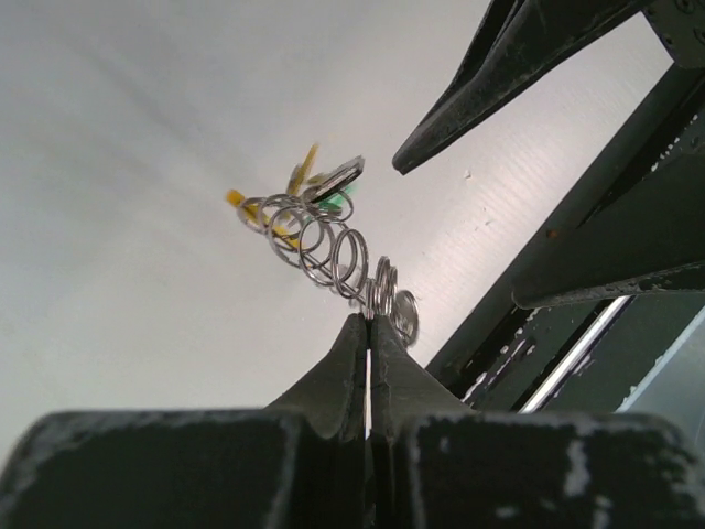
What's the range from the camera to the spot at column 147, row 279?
Close to 12.8in.
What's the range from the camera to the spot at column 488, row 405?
Close to 14.6in.
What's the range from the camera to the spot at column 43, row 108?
Close to 11.8in.
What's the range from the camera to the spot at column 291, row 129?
Close to 12.5in.
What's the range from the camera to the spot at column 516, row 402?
Close to 14.8in.
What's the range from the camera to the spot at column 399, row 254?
Close to 13.5in.
